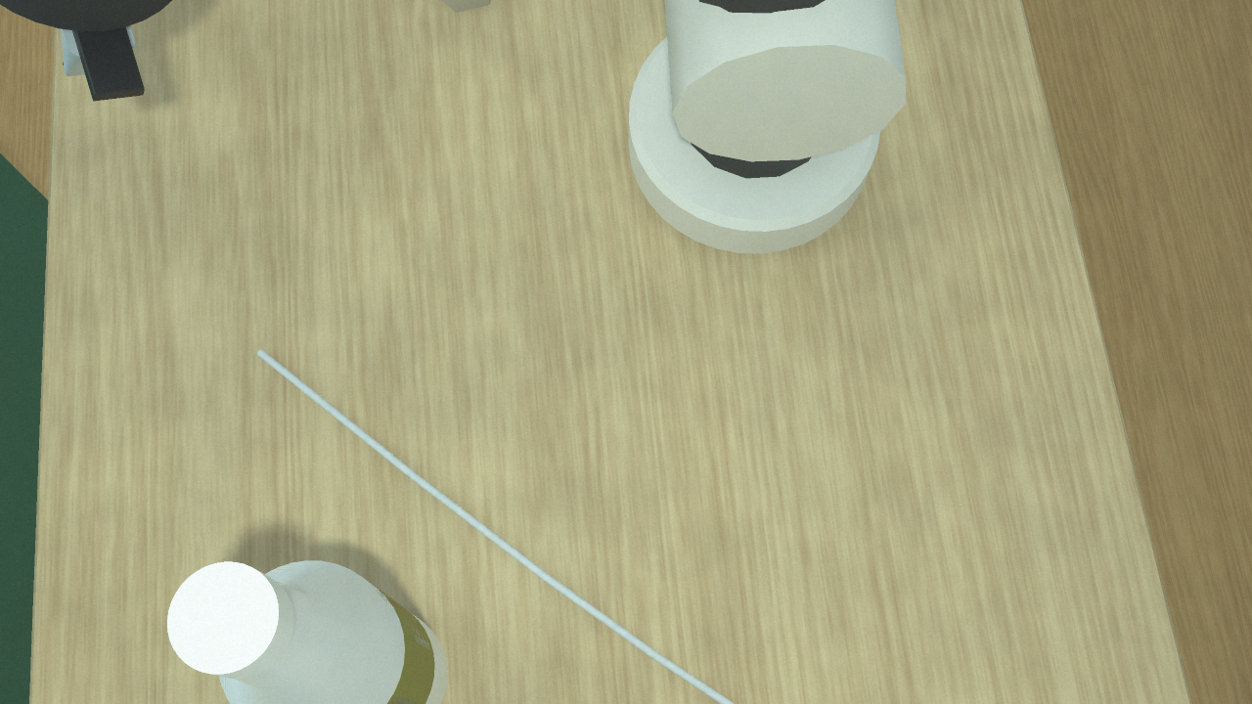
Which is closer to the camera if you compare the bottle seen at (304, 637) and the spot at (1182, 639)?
Between the bottle seen at (304, 637) and the spot at (1182, 639), the lens is nearest to the bottle seen at (304, 637).

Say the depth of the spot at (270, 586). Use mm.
The depth of the spot at (270, 586) is 343mm.

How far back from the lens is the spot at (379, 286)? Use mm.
From the viewpoint of this photo, the spot at (379, 286) is 618mm away.

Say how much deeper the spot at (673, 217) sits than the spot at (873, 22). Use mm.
The spot at (673, 217) sits deeper in the scene than the spot at (873, 22), by 139mm.

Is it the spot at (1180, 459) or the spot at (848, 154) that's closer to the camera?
Of the spot at (1180, 459) and the spot at (848, 154), the one in front from the camera's view is the spot at (848, 154).

